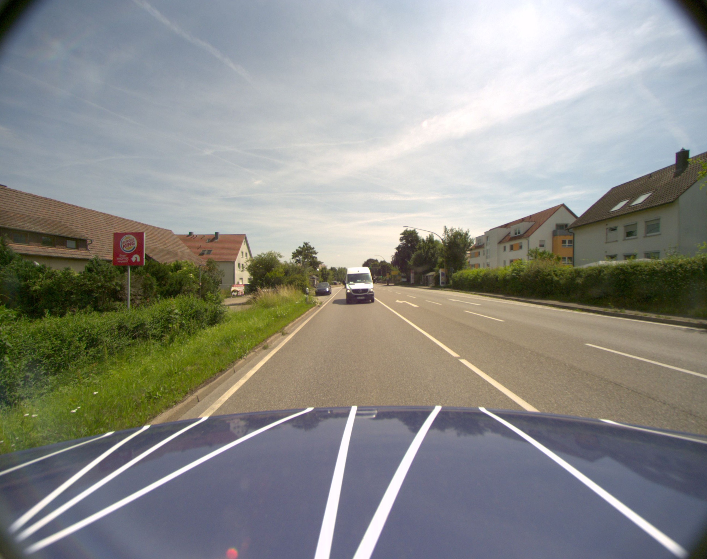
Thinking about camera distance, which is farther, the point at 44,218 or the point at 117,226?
the point at 117,226

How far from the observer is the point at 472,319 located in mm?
9686

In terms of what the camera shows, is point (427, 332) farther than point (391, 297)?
No

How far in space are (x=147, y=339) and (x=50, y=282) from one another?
14694mm

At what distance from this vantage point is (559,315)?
395 inches

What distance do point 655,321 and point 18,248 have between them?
3541 centimetres

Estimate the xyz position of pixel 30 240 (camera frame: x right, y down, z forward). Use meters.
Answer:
(-24.62, -3.20, 18.87)

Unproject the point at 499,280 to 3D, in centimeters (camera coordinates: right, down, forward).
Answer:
(1203, -16, 2060)

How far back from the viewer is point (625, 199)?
2566 centimetres

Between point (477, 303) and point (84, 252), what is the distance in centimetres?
3329

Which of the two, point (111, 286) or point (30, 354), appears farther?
point (111, 286)

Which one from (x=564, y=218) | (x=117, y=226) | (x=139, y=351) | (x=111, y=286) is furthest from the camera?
(x=564, y=218)

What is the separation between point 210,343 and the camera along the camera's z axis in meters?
6.49

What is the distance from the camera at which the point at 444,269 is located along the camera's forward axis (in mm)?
39840

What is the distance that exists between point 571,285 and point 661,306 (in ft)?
12.5

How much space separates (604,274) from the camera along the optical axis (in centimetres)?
1075

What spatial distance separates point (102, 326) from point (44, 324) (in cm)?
105

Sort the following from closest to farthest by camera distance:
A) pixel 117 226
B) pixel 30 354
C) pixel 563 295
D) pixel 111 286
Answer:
pixel 30 354
pixel 563 295
pixel 111 286
pixel 117 226

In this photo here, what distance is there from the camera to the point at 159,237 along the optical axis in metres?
34.9

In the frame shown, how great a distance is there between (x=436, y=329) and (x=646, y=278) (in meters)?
8.36

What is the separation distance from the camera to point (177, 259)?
29.0 m

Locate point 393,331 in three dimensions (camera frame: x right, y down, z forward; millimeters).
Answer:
(1250, 1579, 8032)

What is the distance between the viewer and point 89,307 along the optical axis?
50.6 feet
